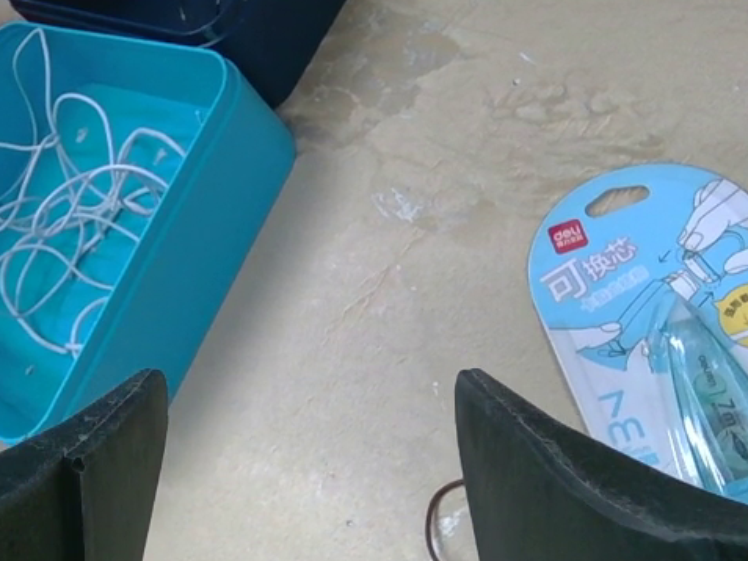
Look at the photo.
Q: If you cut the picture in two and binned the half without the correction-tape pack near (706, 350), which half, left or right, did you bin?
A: left
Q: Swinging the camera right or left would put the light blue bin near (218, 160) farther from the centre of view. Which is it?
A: right
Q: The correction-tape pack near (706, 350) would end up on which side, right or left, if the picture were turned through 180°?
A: left
